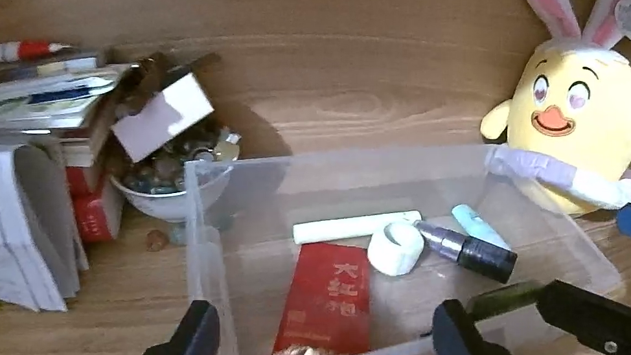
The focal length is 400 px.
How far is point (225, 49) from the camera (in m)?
0.315
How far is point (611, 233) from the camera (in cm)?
36.2
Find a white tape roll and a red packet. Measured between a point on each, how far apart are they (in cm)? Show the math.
White tape roll: pixel (393, 250), depth ≈ 28.0 cm
Red packet: pixel (325, 323), depth ≈ 23.1 cm
Gap in the image plane ≈ 6.2 cm
Depth gap = 28.0 - 23.1 = 4.9 cm
Distance = sqrt(gap in the image plane^2 + depth gap^2) = sqrt(6.2^2 + 4.9^2) = 7.9 cm
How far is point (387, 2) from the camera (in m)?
0.323
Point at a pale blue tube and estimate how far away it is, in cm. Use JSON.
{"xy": [465, 215], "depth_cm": 33.8}
